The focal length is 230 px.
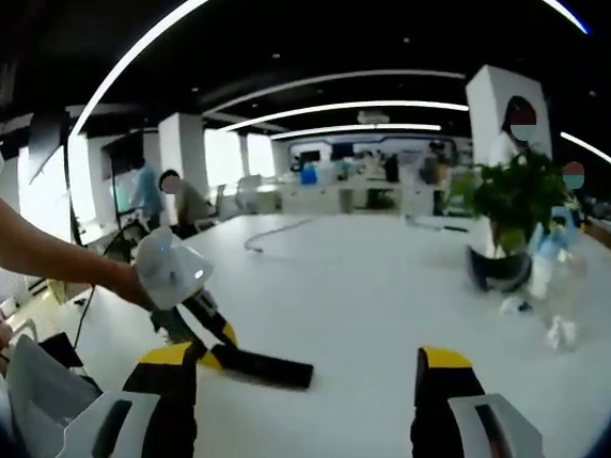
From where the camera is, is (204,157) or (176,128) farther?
(204,157)

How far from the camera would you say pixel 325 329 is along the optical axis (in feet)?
1.151

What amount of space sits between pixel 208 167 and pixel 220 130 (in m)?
0.861

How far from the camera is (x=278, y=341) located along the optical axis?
1.084 feet

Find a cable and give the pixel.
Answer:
(286, 227)

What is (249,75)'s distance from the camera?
8.606 feet

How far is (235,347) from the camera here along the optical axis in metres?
0.284

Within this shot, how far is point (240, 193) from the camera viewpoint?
288.0cm

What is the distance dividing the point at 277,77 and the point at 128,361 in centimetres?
355.2

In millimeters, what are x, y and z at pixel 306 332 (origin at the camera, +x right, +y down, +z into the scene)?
(1, 171, 346)

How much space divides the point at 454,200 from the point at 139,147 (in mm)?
2122

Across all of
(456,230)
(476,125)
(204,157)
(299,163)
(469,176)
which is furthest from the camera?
(299,163)

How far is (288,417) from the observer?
0.629ft

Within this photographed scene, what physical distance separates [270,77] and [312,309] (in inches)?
133.85

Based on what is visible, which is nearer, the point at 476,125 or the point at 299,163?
the point at 476,125

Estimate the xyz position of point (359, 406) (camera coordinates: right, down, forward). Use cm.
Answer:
(6.4, 20.7, 20.0)

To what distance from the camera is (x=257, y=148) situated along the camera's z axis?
440.7 centimetres

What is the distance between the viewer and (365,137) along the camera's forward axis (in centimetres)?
412.8
